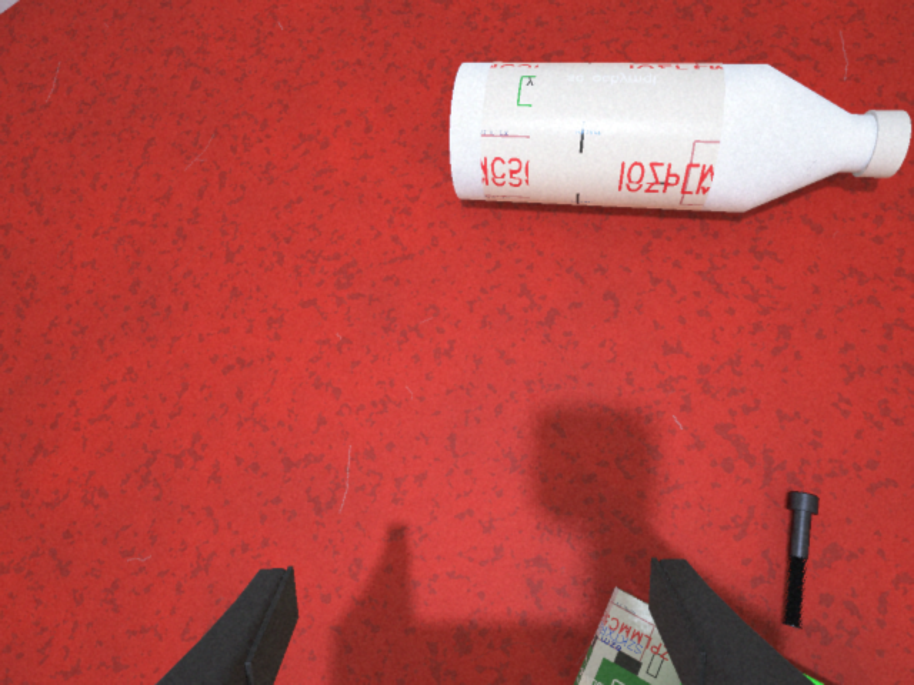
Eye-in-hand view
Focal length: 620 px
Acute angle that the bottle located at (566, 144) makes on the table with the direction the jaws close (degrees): 10
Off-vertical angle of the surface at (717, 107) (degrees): 78
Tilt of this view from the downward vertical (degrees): 20
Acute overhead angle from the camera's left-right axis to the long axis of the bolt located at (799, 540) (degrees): 76
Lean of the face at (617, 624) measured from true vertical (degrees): 90
